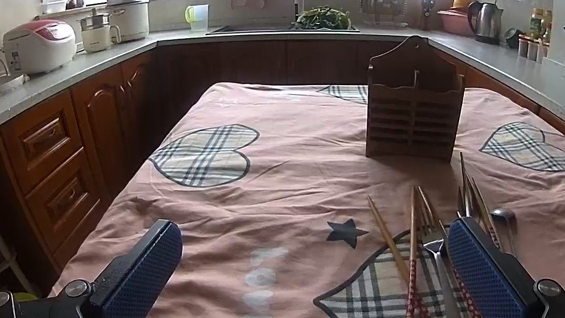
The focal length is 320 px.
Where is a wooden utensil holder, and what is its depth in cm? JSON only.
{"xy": [416, 92], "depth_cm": 44.9}
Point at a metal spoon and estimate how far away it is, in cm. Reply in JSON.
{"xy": [506, 214], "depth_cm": 33.0}
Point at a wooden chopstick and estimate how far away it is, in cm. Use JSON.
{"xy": [413, 228], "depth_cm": 32.5}
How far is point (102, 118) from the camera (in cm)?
109.9
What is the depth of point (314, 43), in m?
1.539
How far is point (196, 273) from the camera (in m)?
0.273
